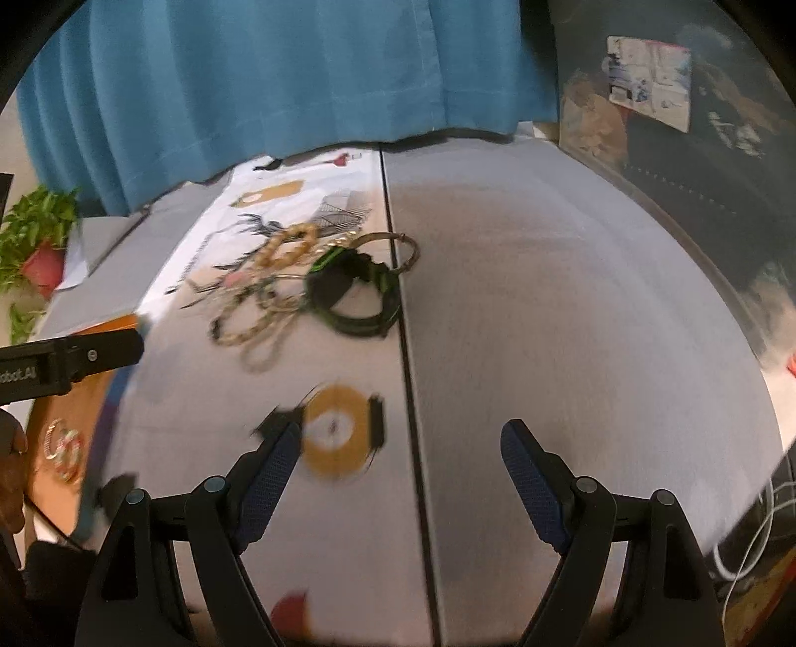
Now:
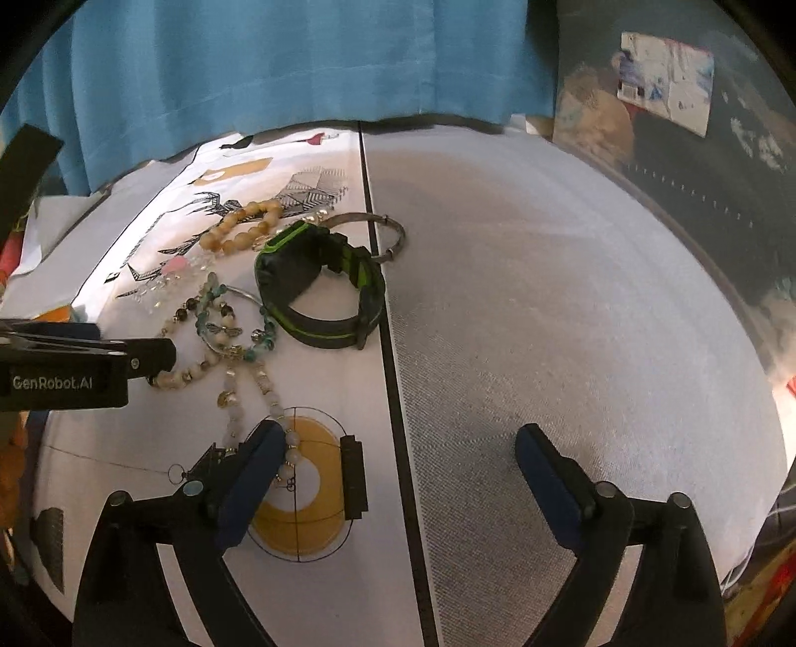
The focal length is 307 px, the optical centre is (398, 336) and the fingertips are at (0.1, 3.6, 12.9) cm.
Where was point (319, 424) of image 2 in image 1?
[352, 389]
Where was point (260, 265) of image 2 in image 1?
[309, 281]
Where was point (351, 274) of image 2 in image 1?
[376, 283]
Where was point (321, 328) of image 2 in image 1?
[354, 323]
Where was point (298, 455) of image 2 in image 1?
[337, 410]
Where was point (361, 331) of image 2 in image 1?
[384, 325]
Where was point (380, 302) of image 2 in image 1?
[398, 303]
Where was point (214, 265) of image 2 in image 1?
[266, 278]
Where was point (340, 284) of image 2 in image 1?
[368, 290]
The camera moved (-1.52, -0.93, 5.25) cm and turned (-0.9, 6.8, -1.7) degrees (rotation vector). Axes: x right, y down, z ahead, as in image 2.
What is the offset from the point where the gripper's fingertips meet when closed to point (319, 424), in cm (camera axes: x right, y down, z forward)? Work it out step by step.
In image 1: (352, 389)
Lens distortion: small
Corrected for the turn = (352, 389) rotated by (0.9, -6.8, 1.7) degrees = (313, 383)
Disparity in y = 383 - 424 = -41 px
Pixels from centre = 383 - 336 = 47 px
Depth = (focal length · move down - pixels from centre · move ahead) / disparity = (307 · (-0.93) - 47 · 5.25) / (-41) = (-285.51 - 246.75) / (-41) = -532.26 / (-41) = 13.0 cm
Right of the camera ≈ -3.5 cm
Down from the camera ≈ 3.9 cm
From the fingertips = (right, down, depth) - fingertips = (-3.5, 3.9, 13.0) - (0.1, 3.6, 12.9) = (-3.6, 0.3, 0.1) cm
Between the fingers? maybe
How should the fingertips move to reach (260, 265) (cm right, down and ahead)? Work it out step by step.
In image 1: (309, 281)
Lens distortion: small
Corrected for the turn = (309, 281) rotated by (0.9, -6.8, 1.7) degrees = (269, 270)
Disparity in x = 269 - 260 = 9 px, too small to triangulate
Estimated depth ≈ 13.3 cm
Right of the camera ≈ -6.6 cm
Down from the camera ≈ -3.4 cm
From the fingertips = (right, down, depth) - fingertips = (-6.6, -3.4, 13.3) - (0.1, 3.6, 12.9) = (-6.7, -7.0, 0.4) cm
Between the fingers? no
